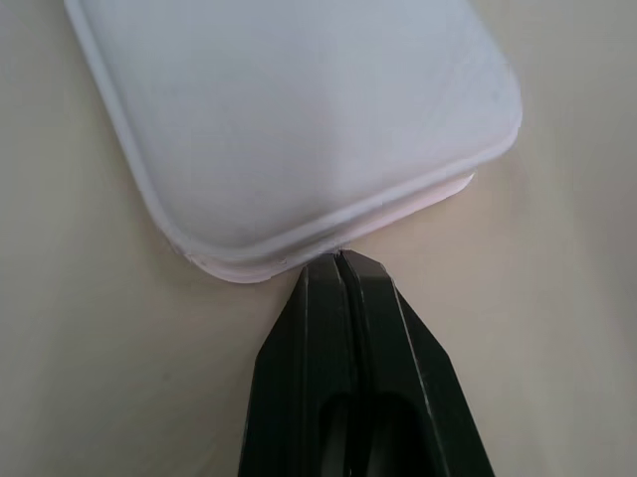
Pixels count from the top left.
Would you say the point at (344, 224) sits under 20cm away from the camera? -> Yes
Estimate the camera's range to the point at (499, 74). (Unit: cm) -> 10.3cm
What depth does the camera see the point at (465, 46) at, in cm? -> 10.4cm
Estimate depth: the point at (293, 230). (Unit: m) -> 0.082m
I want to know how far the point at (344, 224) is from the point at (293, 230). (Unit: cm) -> 1.2cm
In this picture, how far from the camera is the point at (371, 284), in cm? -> 7.1cm
